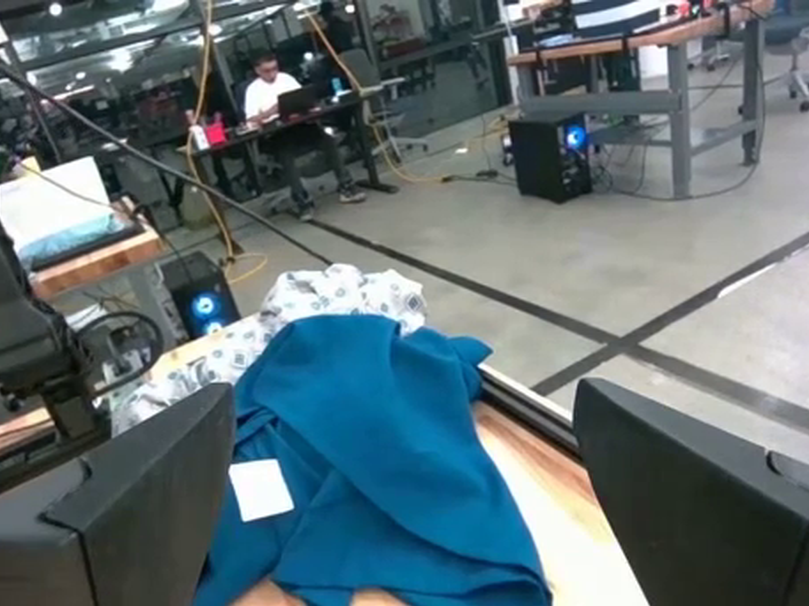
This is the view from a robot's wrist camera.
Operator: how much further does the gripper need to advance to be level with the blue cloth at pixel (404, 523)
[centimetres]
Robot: I'd say 25.4 cm.
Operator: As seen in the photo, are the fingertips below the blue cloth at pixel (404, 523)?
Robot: No.
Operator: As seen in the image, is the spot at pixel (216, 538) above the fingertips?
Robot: No.
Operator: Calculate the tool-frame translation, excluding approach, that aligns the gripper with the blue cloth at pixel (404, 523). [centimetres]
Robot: You'd move 2.0 cm right and 23.8 cm down.
